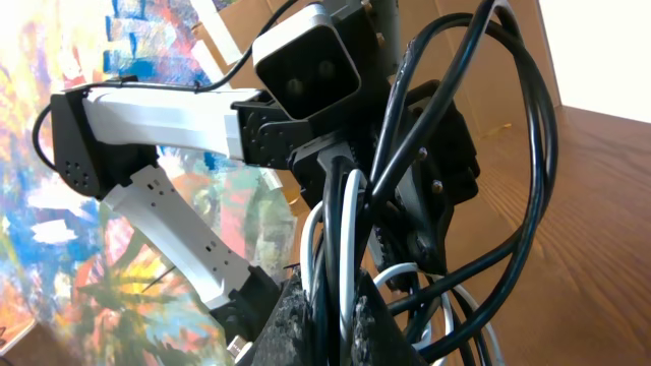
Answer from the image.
Using depth, how far is point (515, 113) from point (201, 136)?
88.8 cm
Estimate the distance that separates point (65, 195) and point (540, 339).
127.9 cm
Seen from the camera, which is farther off, point (627, 118) or point (65, 195)?
Point (65, 195)
